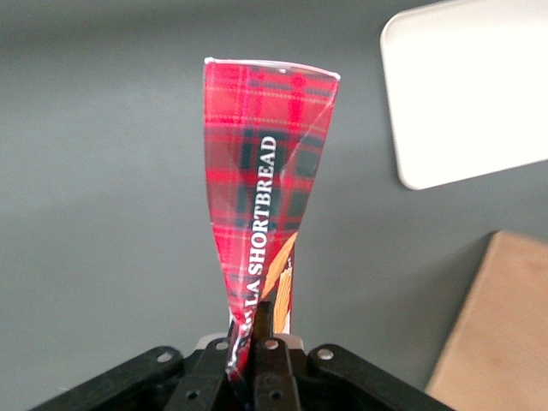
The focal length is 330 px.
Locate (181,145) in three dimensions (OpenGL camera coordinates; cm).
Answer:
(-14.7, 9.9, -51.3)

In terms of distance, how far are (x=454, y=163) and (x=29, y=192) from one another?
0.681 m

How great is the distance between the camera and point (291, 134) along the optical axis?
0.105 metres

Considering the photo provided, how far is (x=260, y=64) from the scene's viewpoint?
10.0 centimetres

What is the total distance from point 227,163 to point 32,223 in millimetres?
565

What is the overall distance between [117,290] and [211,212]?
53.7 cm

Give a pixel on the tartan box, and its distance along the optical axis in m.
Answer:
(268,188), 0.107 m

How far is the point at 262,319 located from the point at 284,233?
0.155 feet

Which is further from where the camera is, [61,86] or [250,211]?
[61,86]

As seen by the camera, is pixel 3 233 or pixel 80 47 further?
pixel 3 233

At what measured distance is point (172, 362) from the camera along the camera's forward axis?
0.107m

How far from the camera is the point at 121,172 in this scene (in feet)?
1.697

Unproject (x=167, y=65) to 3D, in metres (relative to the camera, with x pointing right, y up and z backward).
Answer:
(-0.160, 0.212, -0.484)

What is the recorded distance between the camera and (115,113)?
0.496m

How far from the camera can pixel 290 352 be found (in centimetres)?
12.0

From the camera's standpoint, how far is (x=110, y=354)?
1.951ft

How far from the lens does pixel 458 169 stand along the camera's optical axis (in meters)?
0.547

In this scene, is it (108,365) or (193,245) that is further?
(108,365)
